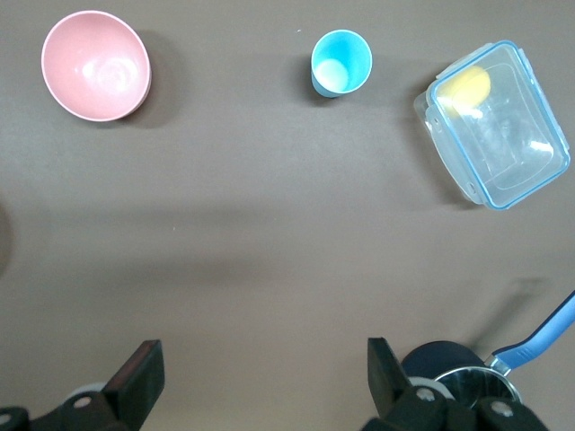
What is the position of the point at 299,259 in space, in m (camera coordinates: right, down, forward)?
(0.015, 0.066, 0.547)

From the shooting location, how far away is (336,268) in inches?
21.76

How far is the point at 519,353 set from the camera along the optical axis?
1.649 ft

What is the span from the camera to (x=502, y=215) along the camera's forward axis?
0.56 m

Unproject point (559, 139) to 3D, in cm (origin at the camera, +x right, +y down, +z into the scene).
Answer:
(37.3, -10.7, 47.7)

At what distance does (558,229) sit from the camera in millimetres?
565

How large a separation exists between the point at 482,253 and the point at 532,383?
25.6cm

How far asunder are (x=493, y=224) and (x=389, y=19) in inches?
14.06

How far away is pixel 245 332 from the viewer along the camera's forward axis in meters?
0.56

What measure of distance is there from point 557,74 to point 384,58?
0.27 meters

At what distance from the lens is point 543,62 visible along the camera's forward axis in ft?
1.73

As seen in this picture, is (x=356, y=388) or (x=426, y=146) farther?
(x=356, y=388)

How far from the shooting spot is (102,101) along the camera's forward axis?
49.3 cm

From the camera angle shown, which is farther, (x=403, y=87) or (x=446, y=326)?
(x=446, y=326)

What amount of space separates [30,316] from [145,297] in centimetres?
18.1

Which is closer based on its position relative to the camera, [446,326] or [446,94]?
[446,94]

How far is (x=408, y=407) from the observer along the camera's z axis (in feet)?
0.32
